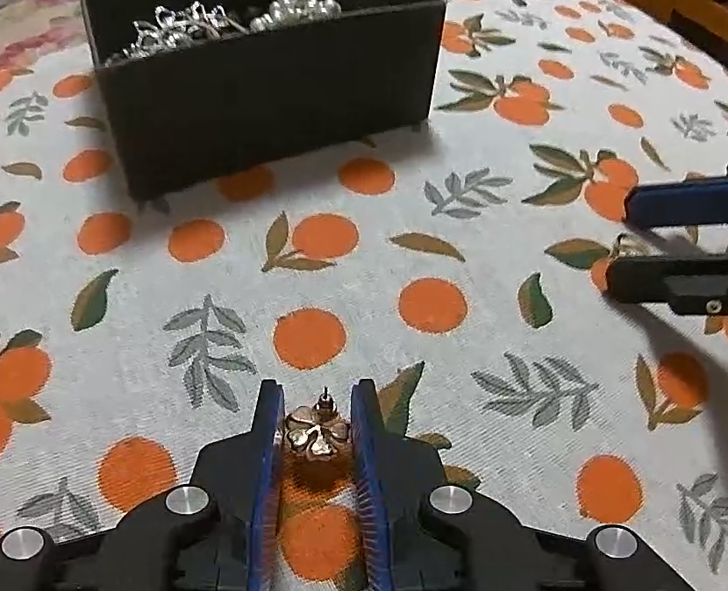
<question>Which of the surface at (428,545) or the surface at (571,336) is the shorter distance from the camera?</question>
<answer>Going with the surface at (428,545).</answer>
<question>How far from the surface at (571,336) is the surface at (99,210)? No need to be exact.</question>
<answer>Roughly 17cm in a straight line.</answer>
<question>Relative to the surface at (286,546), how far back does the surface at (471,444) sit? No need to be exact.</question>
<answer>2cm.</answer>
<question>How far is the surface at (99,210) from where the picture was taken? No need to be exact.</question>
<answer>Roughly 18cm.</answer>
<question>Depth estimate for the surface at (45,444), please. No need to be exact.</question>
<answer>Maybe 12cm.</answer>
